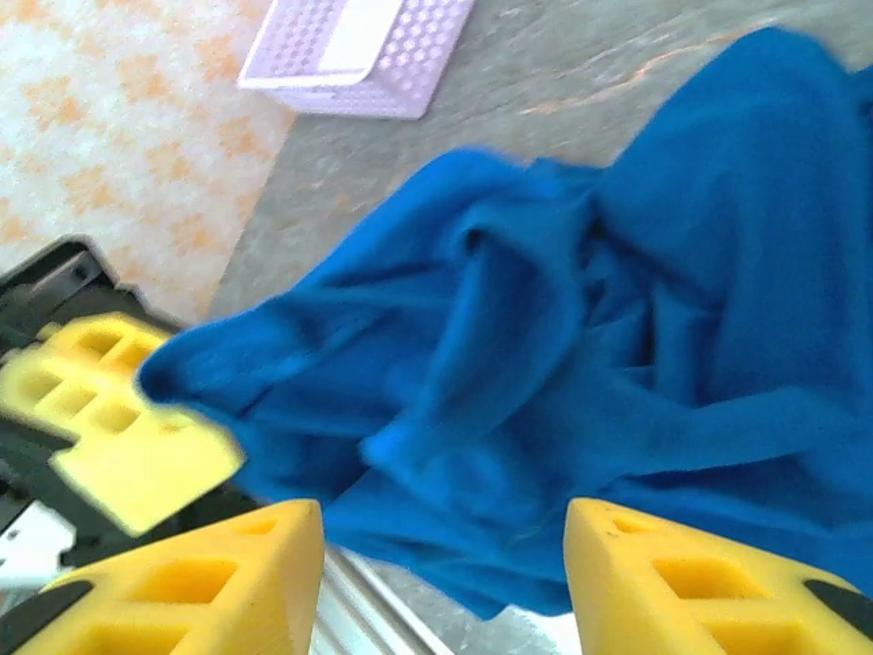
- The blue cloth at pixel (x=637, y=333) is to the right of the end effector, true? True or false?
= True.
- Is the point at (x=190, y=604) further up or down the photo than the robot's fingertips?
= Down.
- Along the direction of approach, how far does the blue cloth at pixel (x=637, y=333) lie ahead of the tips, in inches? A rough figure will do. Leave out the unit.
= 8
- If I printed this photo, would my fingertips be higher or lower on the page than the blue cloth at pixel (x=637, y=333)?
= Lower.
